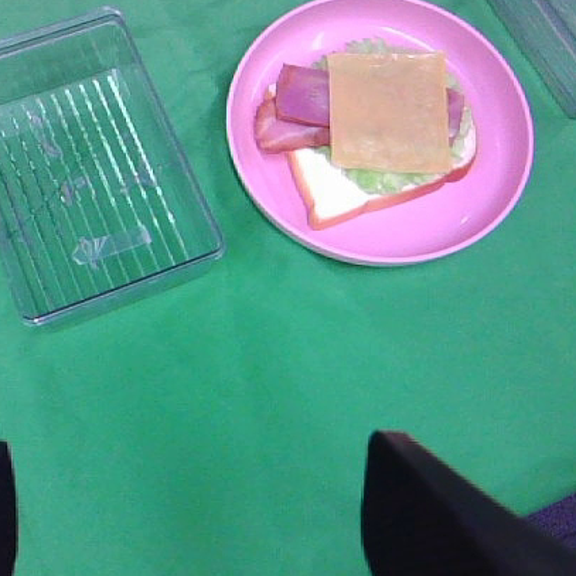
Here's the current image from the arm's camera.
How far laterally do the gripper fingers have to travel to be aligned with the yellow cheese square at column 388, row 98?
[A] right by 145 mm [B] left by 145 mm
A
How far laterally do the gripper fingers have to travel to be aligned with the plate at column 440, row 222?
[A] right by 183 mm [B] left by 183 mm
A
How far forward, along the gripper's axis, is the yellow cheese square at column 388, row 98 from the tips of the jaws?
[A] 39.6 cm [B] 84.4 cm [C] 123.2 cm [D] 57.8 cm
A
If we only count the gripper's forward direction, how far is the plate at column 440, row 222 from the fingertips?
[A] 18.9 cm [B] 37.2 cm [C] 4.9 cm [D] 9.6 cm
B
